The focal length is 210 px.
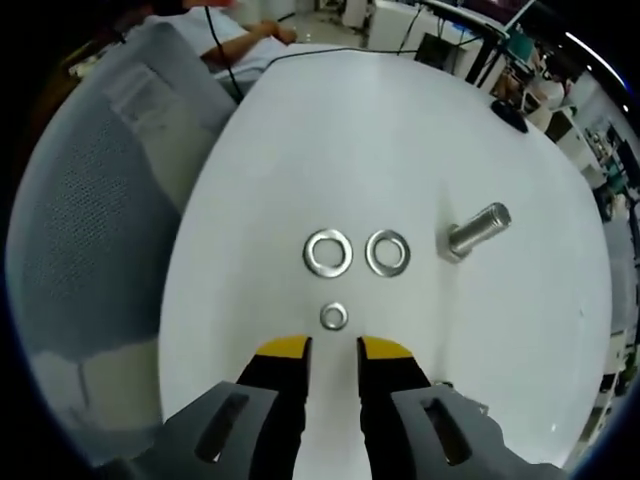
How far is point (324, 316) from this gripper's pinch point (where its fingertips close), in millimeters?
19

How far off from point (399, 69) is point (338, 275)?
1.169ft

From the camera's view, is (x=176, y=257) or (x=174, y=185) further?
(x=174, y=185)

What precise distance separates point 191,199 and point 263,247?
8.6cm

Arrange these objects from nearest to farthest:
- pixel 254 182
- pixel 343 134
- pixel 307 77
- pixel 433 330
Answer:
pixel 433 330 → pixel 254 182 → pixel 343 134 → pixel 307 77

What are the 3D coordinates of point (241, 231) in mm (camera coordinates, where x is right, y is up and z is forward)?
(-65, 10, 152)

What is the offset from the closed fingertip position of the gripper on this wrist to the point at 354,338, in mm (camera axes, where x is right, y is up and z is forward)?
(15, -2, 8)

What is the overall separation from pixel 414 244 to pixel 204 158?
0.746 ft

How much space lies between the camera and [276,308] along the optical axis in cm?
13.6

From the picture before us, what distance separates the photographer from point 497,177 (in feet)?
0.627

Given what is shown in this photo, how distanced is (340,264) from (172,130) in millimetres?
216

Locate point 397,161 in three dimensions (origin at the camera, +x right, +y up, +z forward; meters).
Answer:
(0.066, 0.078, 0.181)

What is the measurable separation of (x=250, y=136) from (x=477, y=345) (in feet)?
0.939

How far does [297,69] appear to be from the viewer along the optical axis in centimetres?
23.1

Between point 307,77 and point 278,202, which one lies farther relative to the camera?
point 307,77

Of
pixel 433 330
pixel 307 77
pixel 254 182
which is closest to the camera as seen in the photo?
pixel 433 330

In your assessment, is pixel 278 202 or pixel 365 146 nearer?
pixel 278 202

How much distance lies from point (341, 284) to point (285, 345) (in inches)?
2.57

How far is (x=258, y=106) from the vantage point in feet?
0.649

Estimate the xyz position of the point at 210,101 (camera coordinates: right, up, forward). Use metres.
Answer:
(-0.137, 0.169, 0.180)

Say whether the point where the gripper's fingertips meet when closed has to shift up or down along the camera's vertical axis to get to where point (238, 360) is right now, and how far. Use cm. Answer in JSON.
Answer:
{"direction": "down", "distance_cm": 1.9}

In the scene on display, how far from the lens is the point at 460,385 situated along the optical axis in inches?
4.78

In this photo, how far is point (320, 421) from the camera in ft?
0.368

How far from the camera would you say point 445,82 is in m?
0.260

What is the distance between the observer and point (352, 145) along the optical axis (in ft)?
0.601

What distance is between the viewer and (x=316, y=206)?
0.528 feet

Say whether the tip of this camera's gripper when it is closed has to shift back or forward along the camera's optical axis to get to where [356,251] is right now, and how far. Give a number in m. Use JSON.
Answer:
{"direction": "forward", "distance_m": 0.027}
